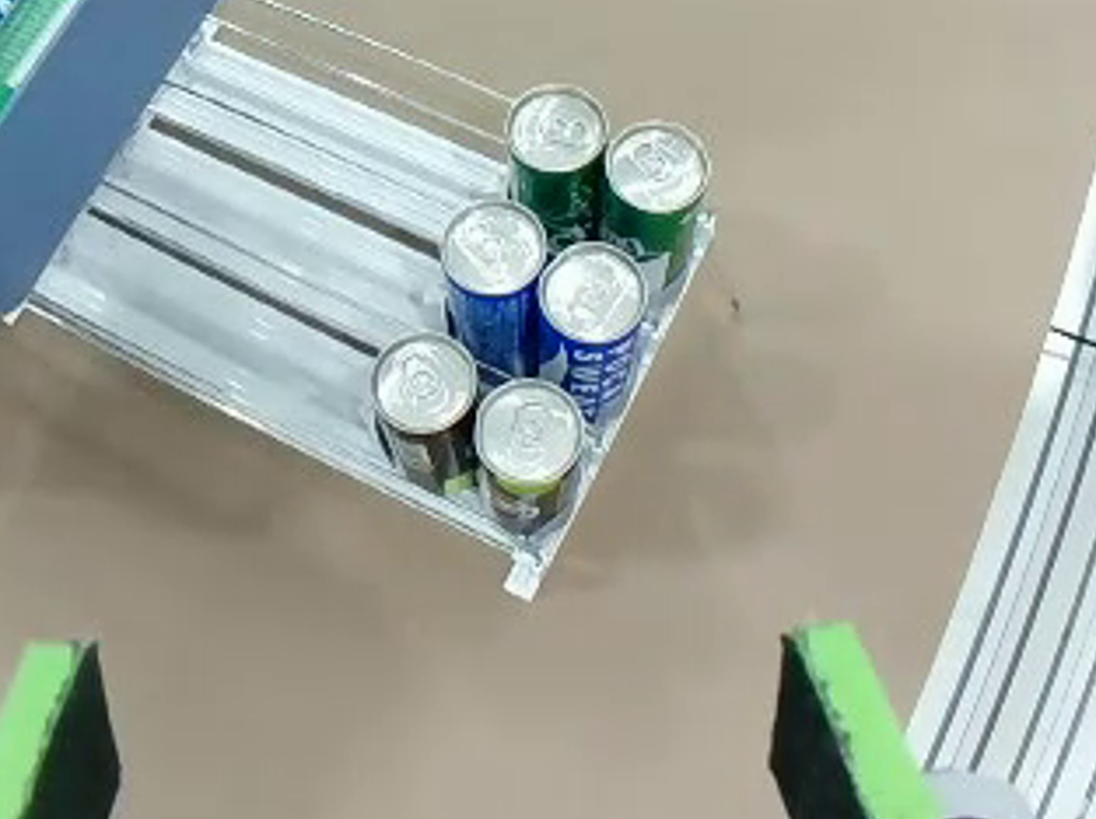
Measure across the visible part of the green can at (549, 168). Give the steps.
Real size ≈ 4.4 cm
Endpoints: (512, 168), (600, 168)
Size in the image = 600 − 512 = 88 px
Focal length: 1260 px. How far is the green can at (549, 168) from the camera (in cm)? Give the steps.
Depth = focal length × real size ÷ size in the image = 1260 × 4.4 ÷ 88 = 63.0 cm
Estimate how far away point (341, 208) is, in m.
0.777
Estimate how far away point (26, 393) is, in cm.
74.0
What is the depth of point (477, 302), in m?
0.607
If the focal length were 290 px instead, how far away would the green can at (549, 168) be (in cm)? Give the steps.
Depth = focal length × real size ÷ size in the image = 290 × 4.4 ÷ 88 = 14.5 cm
